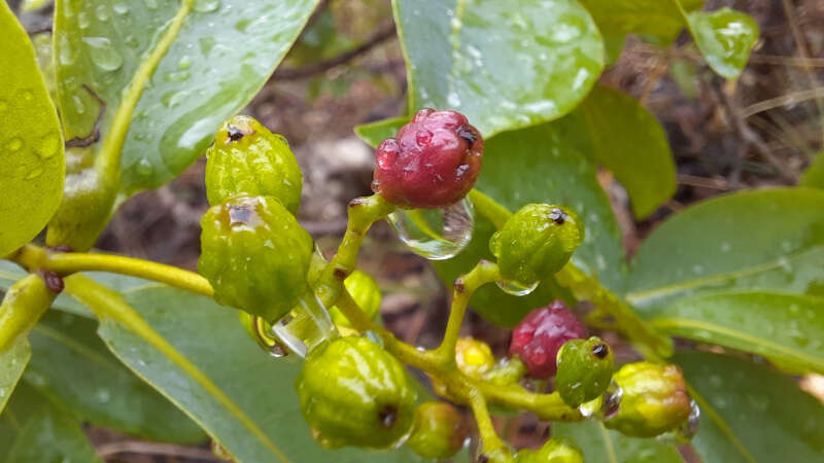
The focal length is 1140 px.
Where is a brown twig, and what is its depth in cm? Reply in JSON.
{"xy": [338, 59], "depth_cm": 19.2}
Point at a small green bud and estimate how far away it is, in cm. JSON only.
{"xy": [254, 255], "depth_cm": 7.2}
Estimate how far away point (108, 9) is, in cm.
10.2
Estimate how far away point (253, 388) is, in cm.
10.0
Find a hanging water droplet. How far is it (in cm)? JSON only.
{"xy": [435, 229], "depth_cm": 9.4}
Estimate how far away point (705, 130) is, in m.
0.207
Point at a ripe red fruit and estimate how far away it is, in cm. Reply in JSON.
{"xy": [428, 161], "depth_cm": 7.7}
